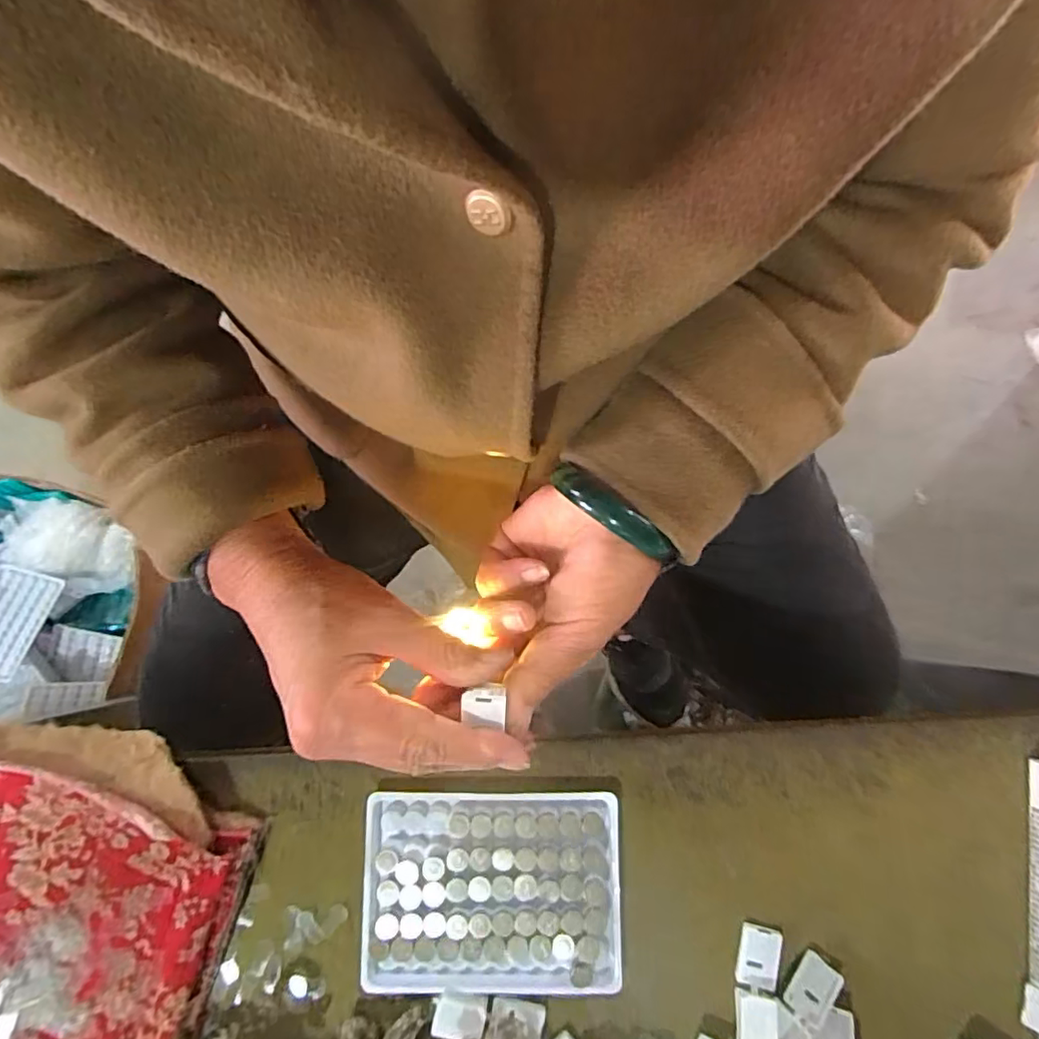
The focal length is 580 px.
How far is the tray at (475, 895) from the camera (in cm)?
29.5
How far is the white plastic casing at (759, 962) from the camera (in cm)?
29.1
